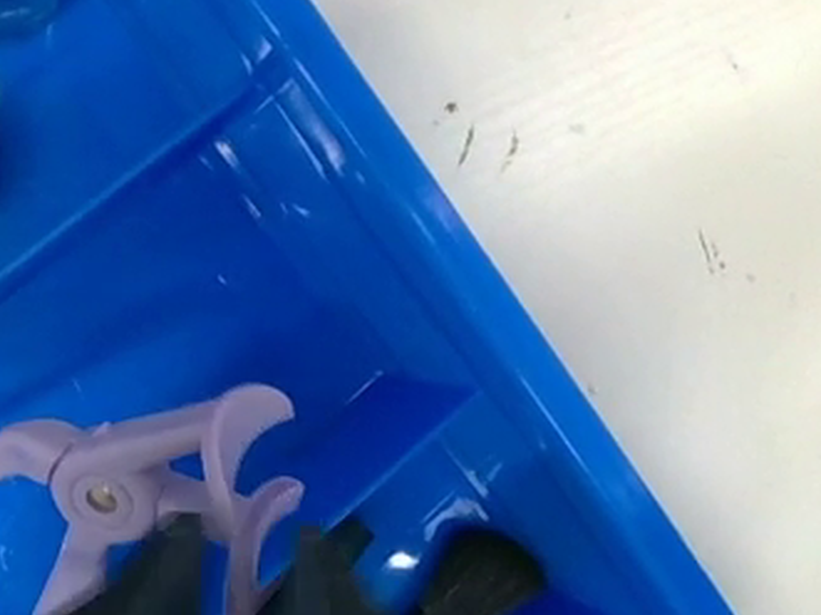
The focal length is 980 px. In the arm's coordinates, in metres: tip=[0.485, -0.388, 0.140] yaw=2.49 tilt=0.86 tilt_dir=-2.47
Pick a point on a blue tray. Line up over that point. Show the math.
Blue tray: pixel (207, 216)
Spot straight below the gripper: (228, 531)
Offset right in the image: about 0.016 m (as if seen from straight overhead; perspective puts the point's pixel left of the landing spot)
Offset up in the image: about 0.066 m
Image right, in the arm's axes = (cos(yaw), sin(yaw)) = (cos(2.49), sin(2.49)) = (-0.795, 0.606)
Image up, in the arm's axes = (-sin(yaw), cos(yaw)) = (-0.606, -0.795)
Move = offset right * image right + offset up * image up = 0.016 * (-0.795, 0.606) + 0.066 * (-0.606, -0.795) = (-0.053, -0.043) m
New position = tip + move = (0.485, -0.388) + (-0.053, -0.043) = (0.432, -0.431) m
Length of the move = sqrt((-0.053)^2 + (-0.043)^2) = 0.068 m
Lined up already (within 0.02 m)? 0.068 >= 0.02, so no
